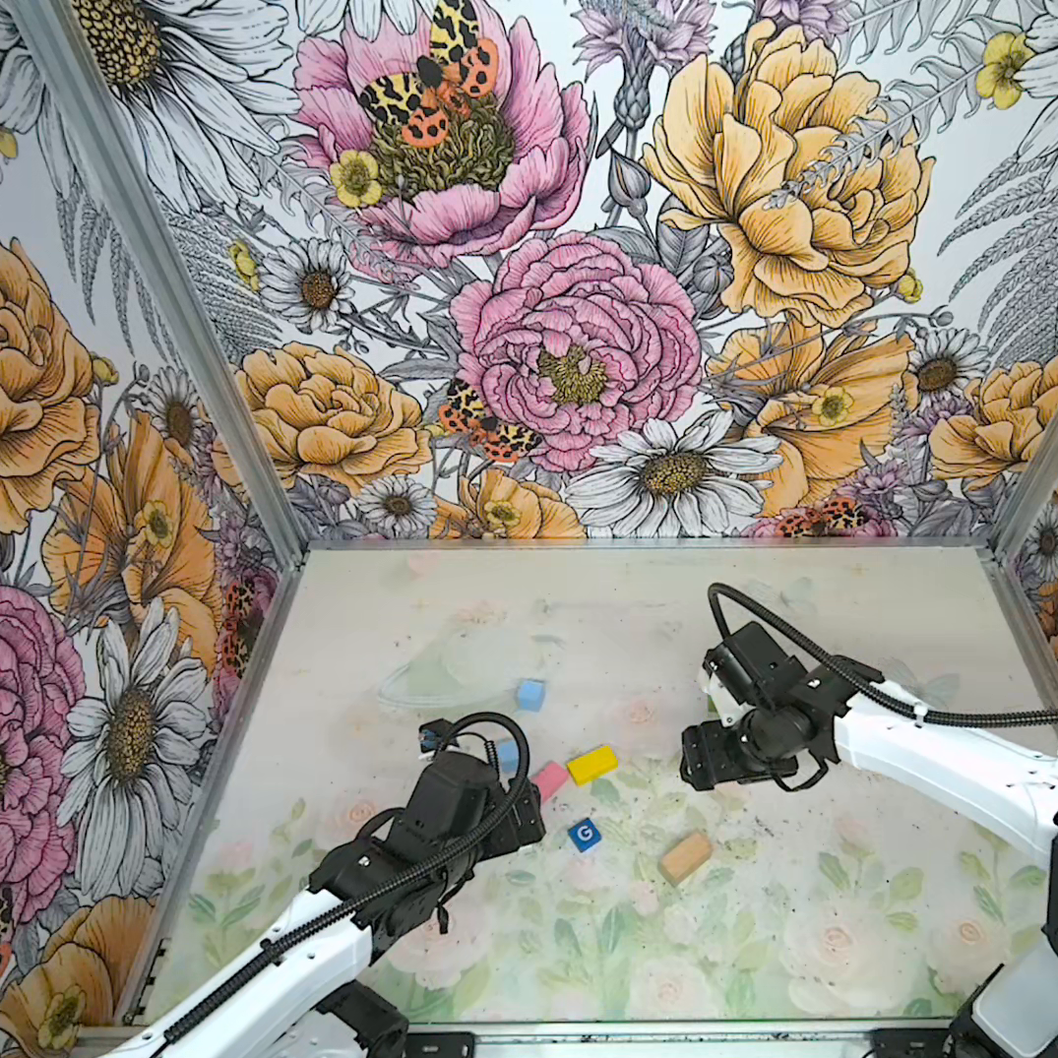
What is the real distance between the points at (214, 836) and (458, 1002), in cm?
37.7
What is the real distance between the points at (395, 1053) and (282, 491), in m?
0.85
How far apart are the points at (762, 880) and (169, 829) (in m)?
0.74
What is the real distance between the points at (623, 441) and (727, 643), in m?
0.53
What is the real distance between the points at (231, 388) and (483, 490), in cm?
37.6
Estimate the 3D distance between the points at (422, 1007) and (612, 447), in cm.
77.6
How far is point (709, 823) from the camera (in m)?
0.93
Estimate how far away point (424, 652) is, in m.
1.11
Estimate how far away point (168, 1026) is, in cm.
46.1
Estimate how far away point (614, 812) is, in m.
0.94
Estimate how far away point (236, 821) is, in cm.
93.8
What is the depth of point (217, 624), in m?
1.05
